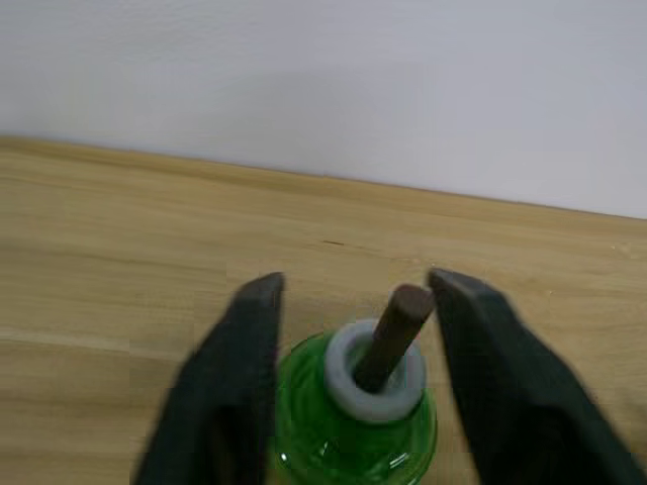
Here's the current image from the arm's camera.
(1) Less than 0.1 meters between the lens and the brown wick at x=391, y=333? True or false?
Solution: True
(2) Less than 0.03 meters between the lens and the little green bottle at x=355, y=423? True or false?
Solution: False
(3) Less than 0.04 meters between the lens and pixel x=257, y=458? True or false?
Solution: False
